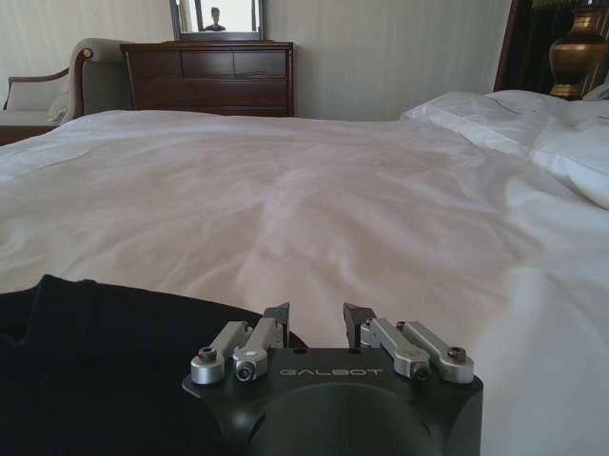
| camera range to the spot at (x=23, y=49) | 294 cm. |
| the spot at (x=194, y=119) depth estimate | 102 cm. |
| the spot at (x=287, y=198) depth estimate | 47 cm. |
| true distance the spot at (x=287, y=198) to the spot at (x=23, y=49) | 357 cm. |
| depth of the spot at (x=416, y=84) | 292 cm. |
